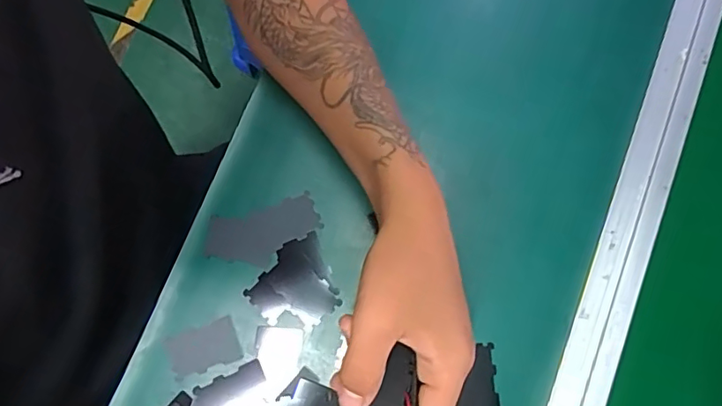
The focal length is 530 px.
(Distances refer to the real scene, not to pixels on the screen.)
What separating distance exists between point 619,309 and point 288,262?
254 millimetres

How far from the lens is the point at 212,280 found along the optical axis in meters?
0.410

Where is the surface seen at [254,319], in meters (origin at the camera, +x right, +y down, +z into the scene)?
(-0.081, 0.088, 0.404)

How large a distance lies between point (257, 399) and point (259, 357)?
3.0 centimetres

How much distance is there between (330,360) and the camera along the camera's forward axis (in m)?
0.395

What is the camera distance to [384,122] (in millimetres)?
336

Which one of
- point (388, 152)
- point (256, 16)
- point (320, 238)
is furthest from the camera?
point (320, 238)

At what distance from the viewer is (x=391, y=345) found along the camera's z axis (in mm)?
308

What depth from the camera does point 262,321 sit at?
0.404 metres

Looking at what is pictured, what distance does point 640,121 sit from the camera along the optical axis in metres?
0.428

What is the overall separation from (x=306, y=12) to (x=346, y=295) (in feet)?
0.671

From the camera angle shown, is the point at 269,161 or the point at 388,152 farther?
the point at 269,161

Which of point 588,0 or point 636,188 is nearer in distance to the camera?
point 636,188

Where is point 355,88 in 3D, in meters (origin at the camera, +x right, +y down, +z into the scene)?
(-0.004, -0.075, 0.346)

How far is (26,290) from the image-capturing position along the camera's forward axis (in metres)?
0.341

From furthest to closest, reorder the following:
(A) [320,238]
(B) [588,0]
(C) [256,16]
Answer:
1. (B) [588,0]
2. (A) [320,238]
3. (C) [256,16]

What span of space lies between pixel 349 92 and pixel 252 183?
12.2 cm

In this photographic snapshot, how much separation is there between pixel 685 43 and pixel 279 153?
35.1cm

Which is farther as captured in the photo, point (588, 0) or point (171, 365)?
point (588, 0)

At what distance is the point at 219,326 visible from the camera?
0.404 metres

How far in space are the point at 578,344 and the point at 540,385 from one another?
0.044 meters

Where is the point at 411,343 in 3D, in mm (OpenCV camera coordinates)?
(29, 81, 307)

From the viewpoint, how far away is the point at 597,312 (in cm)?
40.2
